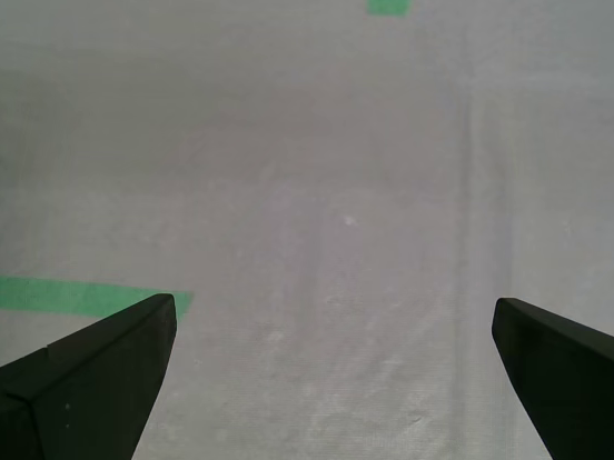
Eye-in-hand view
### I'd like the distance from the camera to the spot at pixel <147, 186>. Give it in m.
Depth: 0.261 m.

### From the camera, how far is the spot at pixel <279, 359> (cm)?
I'd say 25.0 cm.

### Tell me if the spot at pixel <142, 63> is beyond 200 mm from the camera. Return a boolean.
true

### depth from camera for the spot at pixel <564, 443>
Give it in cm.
That's 8.2 cm.

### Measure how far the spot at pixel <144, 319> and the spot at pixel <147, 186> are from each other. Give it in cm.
I get 19.1 cm.

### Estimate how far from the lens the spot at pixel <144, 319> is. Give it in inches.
Somewhere near 3.4 in.

